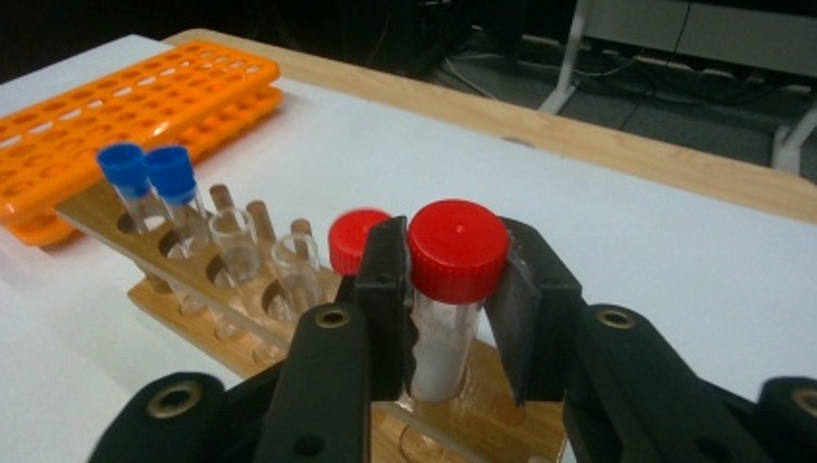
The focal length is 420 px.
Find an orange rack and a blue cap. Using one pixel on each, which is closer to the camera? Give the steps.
Orange rack: at (187, 97), depth ≈ 34.9 cm
Blue cap: at (120, 159), depth ≈ 16.7 cm
Depths: 16.7 < 34.9
Answer: blue cap
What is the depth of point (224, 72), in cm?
38.8
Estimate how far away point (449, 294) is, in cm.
8.4
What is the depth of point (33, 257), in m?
0.290
